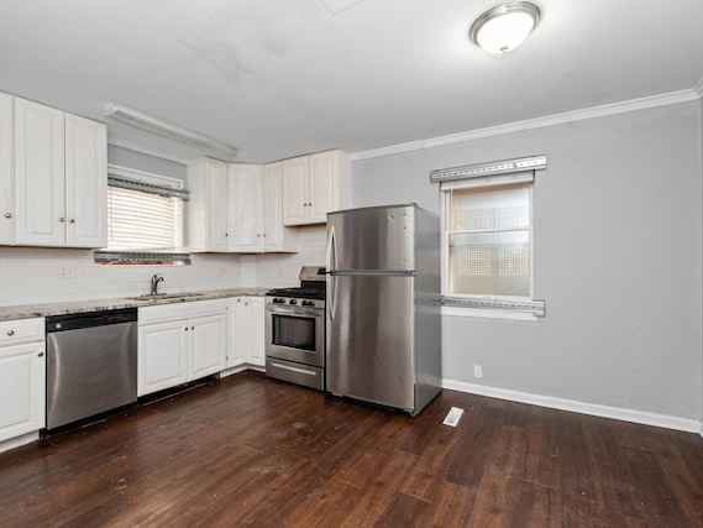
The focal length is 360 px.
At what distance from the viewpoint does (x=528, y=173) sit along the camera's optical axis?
320 cm

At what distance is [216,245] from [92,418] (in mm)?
1994

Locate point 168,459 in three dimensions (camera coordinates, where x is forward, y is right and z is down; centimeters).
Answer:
(219, -116, 123)

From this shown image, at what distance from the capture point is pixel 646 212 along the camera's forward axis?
2.82m

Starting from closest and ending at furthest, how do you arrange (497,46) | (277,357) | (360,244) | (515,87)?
(497,46) < (515,87) < (360,244) < (277,357)

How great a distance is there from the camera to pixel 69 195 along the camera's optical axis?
9.00 ft

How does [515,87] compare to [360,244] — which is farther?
[360,244]

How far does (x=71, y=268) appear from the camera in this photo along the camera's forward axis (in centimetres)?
302

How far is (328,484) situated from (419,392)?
1.19 metres

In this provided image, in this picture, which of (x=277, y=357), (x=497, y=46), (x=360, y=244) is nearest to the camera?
(x=497, y=46)

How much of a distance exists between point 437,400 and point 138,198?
355 cm

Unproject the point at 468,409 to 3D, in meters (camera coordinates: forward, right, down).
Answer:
(3.04, 0.97, 1.22)

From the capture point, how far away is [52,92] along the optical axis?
7.96 feet

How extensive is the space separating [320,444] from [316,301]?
4.49ft

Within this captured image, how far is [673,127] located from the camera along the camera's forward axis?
9.00ft

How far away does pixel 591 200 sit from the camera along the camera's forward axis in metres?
2.98

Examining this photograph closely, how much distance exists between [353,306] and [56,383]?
7.45 ft

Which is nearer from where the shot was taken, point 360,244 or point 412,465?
point 412,465

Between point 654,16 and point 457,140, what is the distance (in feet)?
5.54

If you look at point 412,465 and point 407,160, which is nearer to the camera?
point 412,465

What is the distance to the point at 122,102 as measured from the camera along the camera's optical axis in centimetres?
261

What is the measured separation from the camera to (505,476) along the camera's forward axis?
83.2 inches

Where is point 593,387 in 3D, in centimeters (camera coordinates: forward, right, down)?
(296, 194, 99)
